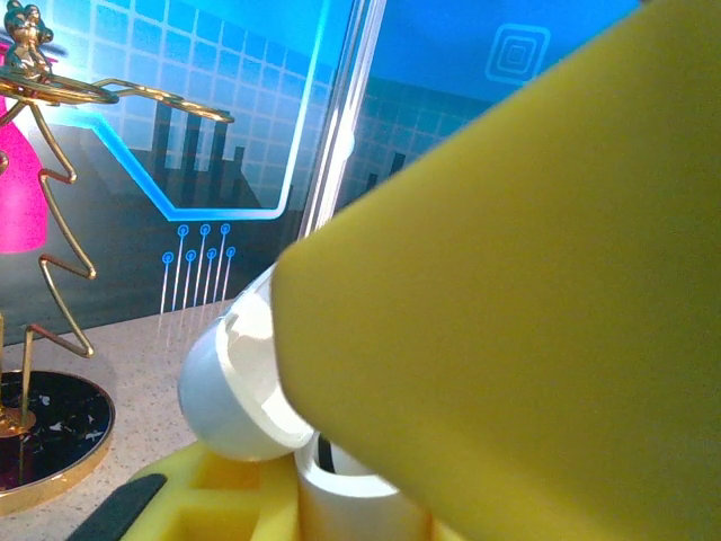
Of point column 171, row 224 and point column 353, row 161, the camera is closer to point column 171, row 224.
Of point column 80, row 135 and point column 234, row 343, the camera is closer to point column 234, row 343.
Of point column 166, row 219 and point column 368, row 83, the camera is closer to point column 166, row 219.
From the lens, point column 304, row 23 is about 64.1cm away.
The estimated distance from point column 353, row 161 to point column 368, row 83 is 13.2cm.
